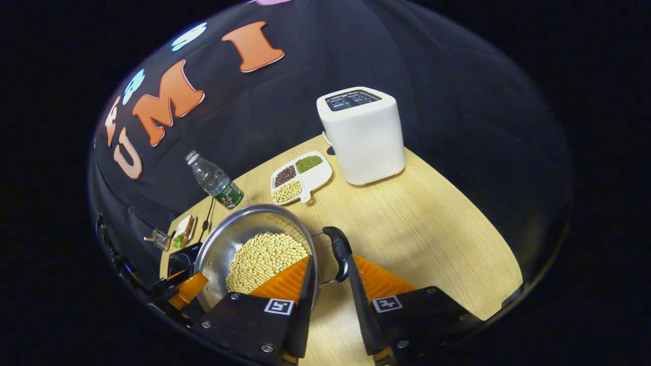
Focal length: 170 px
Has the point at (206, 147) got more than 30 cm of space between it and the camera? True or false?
true
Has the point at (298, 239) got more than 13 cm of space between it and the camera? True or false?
true
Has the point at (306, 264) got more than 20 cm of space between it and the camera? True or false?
false
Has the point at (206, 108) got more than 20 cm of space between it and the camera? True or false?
true
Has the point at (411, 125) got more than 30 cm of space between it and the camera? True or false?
true
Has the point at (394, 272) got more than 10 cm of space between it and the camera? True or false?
true
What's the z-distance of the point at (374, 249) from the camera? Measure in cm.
22
